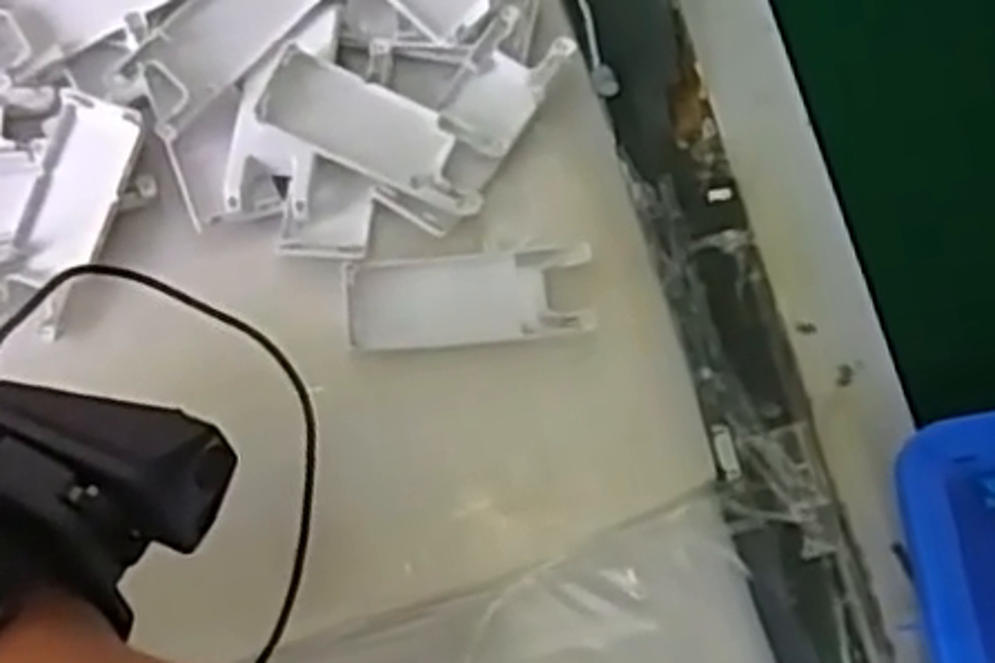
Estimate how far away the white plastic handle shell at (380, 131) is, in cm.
55.8
